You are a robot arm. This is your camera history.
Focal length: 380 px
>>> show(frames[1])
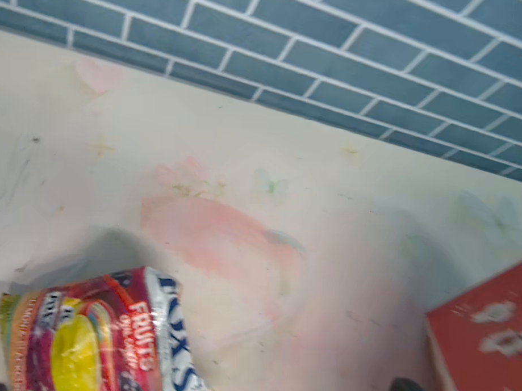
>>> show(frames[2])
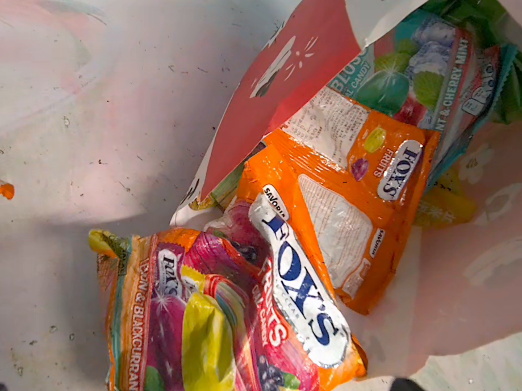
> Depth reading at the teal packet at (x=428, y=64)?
0.275 m
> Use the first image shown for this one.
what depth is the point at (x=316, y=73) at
0.505 m
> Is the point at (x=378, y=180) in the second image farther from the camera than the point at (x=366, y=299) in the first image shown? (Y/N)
N
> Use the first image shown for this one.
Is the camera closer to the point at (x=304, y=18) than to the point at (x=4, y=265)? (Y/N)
N
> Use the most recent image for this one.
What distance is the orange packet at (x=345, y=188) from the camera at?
0.282 m
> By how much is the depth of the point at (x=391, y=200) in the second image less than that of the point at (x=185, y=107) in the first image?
0.149 m
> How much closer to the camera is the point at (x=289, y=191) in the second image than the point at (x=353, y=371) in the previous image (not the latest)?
0.147 m
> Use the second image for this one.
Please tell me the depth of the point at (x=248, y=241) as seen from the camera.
0.212 m
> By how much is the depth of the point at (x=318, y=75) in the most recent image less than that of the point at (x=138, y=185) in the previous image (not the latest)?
0.198 m
